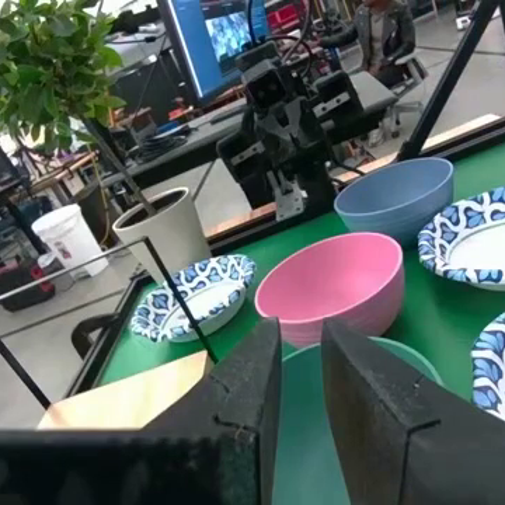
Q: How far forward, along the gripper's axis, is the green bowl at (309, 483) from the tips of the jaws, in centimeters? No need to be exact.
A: 16 centimeters
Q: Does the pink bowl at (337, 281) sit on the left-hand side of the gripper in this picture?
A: Nope
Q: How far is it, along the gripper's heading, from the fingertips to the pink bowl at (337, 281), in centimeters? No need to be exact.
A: 37 centimeters
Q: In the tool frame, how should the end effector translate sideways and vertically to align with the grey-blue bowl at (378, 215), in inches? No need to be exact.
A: Right by 5 inches; down by 3 inches
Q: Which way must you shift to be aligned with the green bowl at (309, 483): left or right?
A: Right
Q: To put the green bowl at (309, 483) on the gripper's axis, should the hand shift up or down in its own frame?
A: Down
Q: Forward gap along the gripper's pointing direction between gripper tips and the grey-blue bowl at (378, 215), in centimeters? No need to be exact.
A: 41 centimeters
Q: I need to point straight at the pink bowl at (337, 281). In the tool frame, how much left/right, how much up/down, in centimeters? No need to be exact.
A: Right by 7 centimeters; down by 14 centimeters
